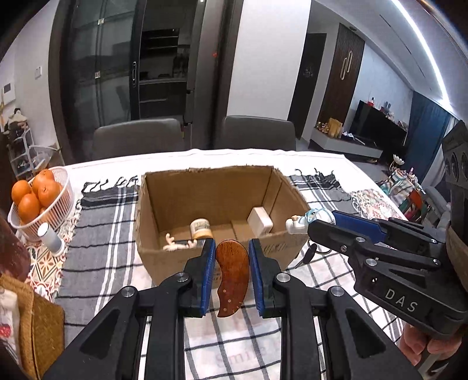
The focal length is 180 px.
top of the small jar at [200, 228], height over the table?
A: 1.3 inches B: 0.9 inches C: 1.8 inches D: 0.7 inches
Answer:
C
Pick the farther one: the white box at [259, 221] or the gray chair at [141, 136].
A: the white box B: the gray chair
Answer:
B
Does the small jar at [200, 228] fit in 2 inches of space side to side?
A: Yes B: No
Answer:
A
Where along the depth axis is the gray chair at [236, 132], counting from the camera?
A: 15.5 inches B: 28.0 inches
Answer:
B
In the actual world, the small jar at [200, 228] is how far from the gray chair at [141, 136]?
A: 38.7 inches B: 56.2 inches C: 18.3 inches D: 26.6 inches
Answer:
C
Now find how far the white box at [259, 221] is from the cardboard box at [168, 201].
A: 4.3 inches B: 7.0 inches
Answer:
B
